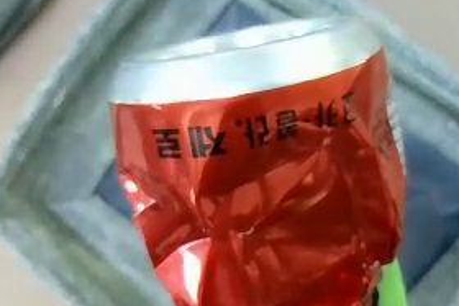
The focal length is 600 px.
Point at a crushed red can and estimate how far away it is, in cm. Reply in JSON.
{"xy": [259, 156], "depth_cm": 9.5}
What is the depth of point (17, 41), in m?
0.385
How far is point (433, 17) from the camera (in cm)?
36.7
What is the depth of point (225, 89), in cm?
9.1
